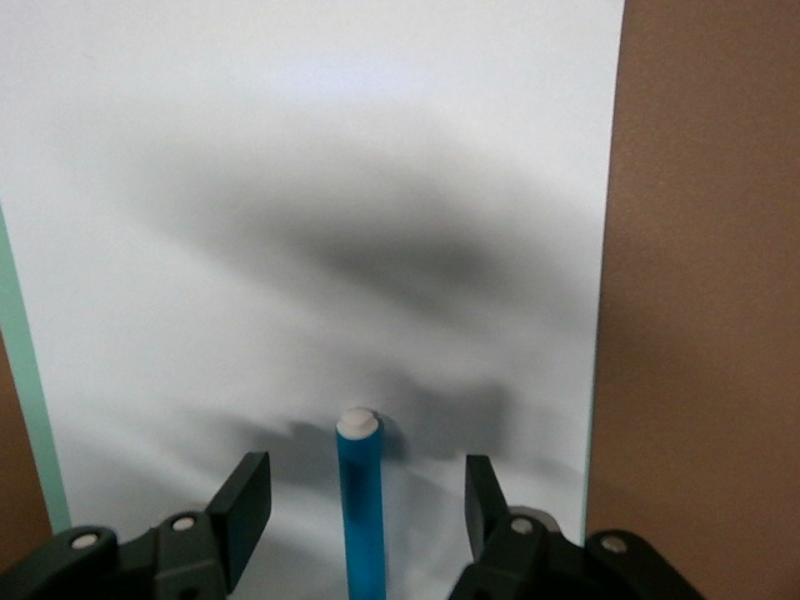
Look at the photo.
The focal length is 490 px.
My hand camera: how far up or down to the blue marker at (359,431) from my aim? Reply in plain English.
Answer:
In the gripper frame, the vertical correction needed to align with the blue marker is 0.012 m up.
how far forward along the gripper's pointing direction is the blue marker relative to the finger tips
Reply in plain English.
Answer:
In the pointing direction, the distance still to close between the jaws and the blue marker is 0.011 m.
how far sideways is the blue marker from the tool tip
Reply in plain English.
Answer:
The lateral offset of the blue marker from the gripper fingertips is 0.005 m to the left.
